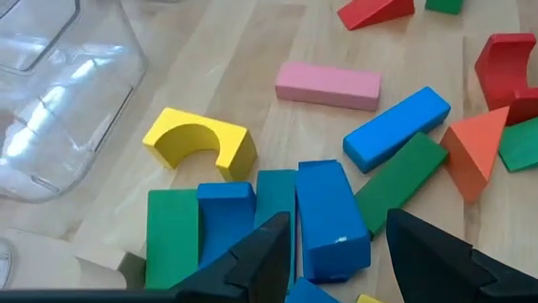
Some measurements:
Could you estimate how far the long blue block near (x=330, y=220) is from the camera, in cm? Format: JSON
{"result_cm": 15.2}

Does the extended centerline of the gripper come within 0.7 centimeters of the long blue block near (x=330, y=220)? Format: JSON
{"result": false}

